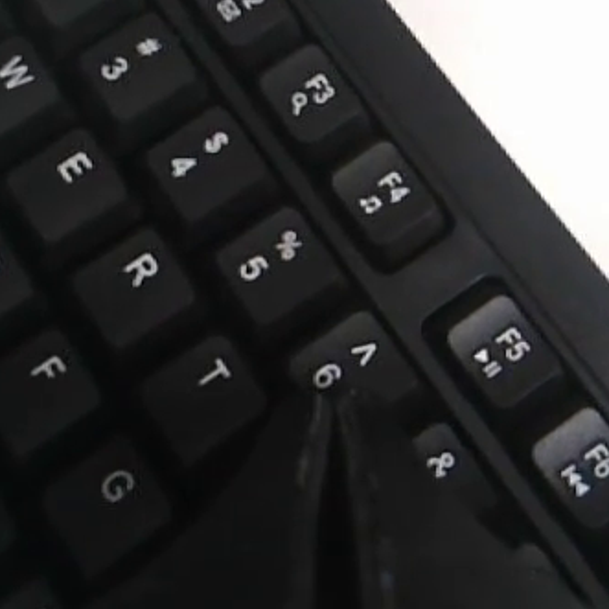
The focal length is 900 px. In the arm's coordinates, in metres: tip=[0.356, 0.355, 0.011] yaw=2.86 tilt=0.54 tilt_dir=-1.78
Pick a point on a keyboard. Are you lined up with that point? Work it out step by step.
Keyboard: pixel (103, 170)
Spot straight below the gripper: (332, 504)
Offset right in the image ~ -0.036 m
Offset up in the image ~ 0.048 m
Image right, in the arm's axes = (cos(yaw), sin(yaw)) = (cos(2.86), sin(2.86)) = (-0.961, 0.278)
Image up, in the arm's axes = (-sin(yaw), cos(yaw)) = (-0.278, -0.961)
Move = offset right * image right + offset up * image up = -0.036 * (-0.961, 0.278) + 0.048 * (-0.278, -0.961) = (0.021, -0.056) m
Target = tip + move = (0.356, 0.355) + (0.021, -0.056) = (0.377, 0.299) m
Length of the move = sqrt(0.021**2 + (-0.056)**2) = 0.060 m
Lined up (within 0.02 m)? 0.060 >= 0.02, so no
